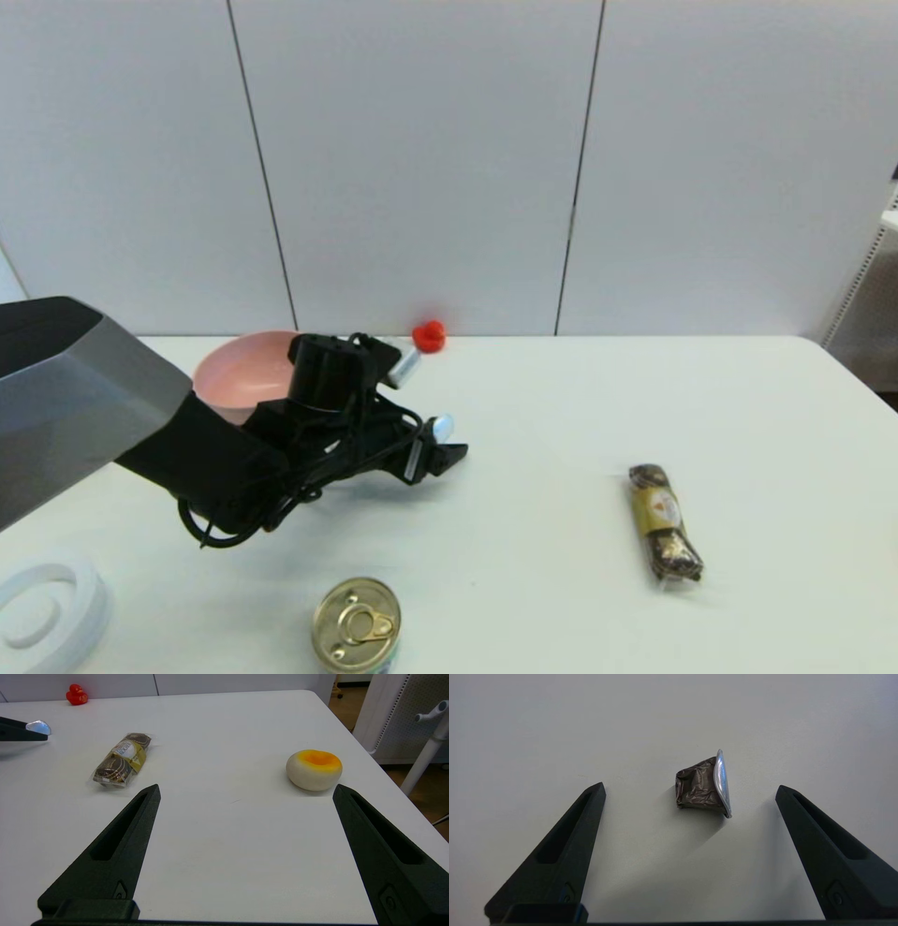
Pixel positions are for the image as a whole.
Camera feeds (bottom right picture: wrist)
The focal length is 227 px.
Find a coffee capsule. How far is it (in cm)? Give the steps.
Location: (703, 786)
Edge pixels: (675, 790), (727, 783)
Size in pixels = √((727 - 675)² + (790 - 783)²) = 52 px
Real size ≈ 2.7 cm
Depth = focal length × real size / size in pixels = 227 × 2.7 / 52 = 11.8 cm
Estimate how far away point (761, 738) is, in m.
0.15
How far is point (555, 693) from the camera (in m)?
0.14
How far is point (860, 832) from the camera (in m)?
0.13
